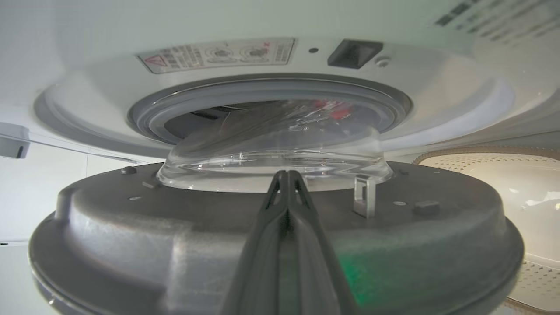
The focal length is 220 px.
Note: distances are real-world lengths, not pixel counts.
The distance separating the point at x=516, y=210 and the point at x=506, y=174 is roughly 11.3 cm.
A string stretched from the point at x=516, y=203 to the point at x=513, y=180 would measure 6.4 cm.
Of the point at x=513, y=180 and the point at x=516, y=158, nearest the camera position is the point at x=516, y=158.
